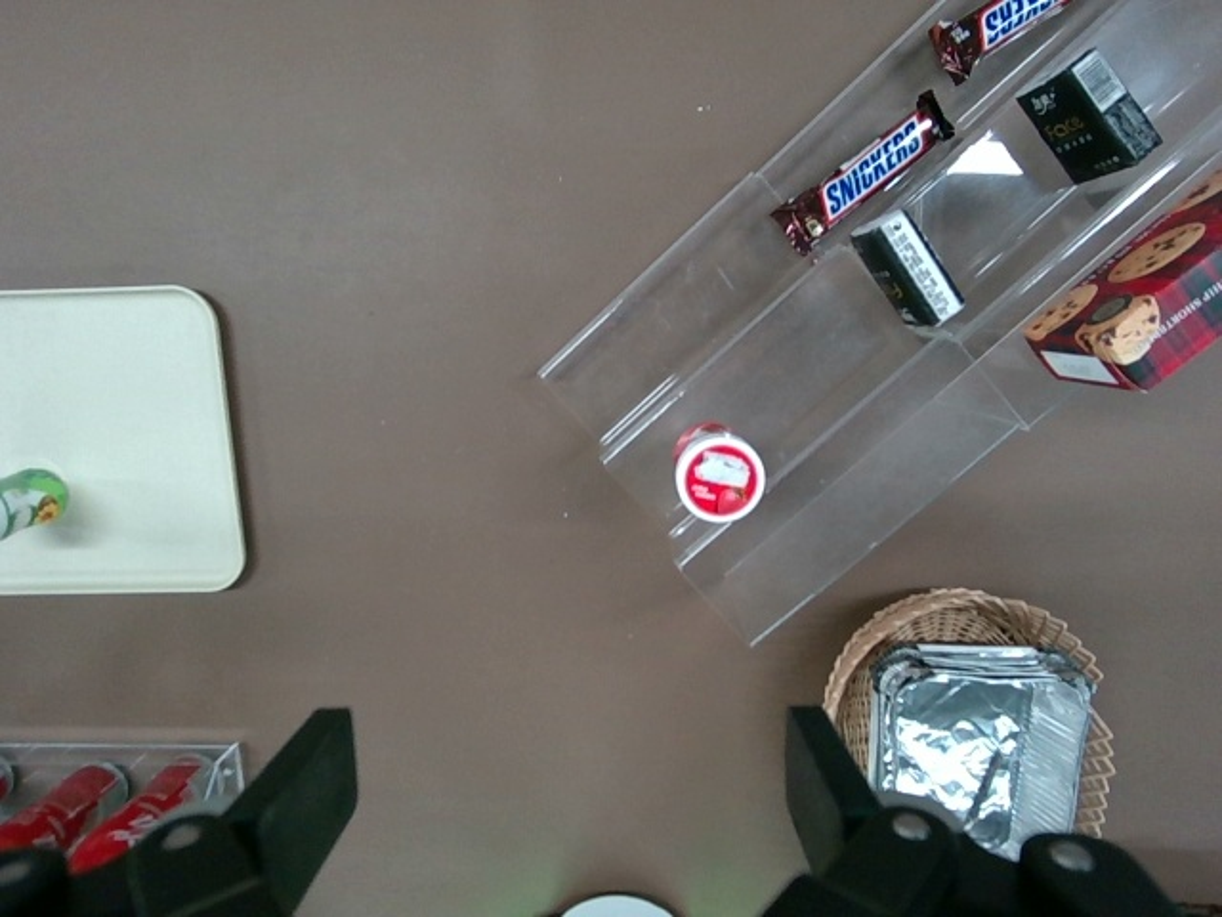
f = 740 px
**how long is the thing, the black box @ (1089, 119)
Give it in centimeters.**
Approx. 6.9 cm.

